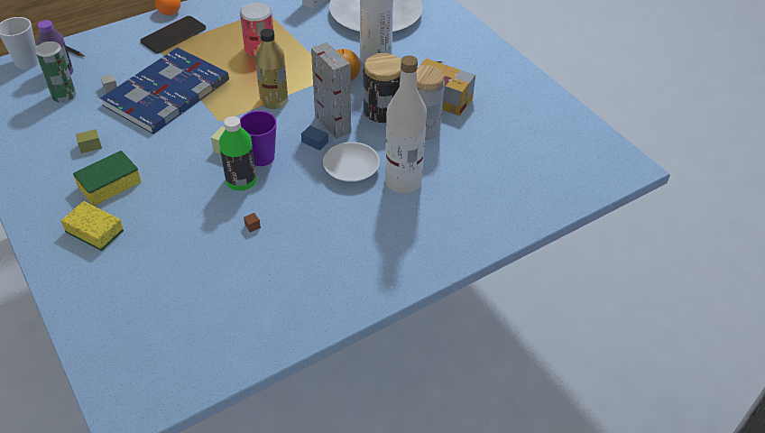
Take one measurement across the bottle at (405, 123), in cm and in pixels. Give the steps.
Physical size ≈ 7.3 cm
Opposite edges: (386, 122), (425, 125)
Size in the image = √((425 - 386)² + (125 - 122)²) = 39 px
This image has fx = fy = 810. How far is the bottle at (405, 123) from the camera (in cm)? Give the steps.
Depth = focal length × physical size / size in the image = 810 × 7.3 / 39 = 151.6 cm
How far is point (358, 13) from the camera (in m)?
2.076
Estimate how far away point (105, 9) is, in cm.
213.7
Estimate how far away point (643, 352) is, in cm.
222.0
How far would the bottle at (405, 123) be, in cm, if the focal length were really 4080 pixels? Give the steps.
Depth = focal length × physical size / size in the image = 4080 × 7.3 / 39 = 763.7 cm
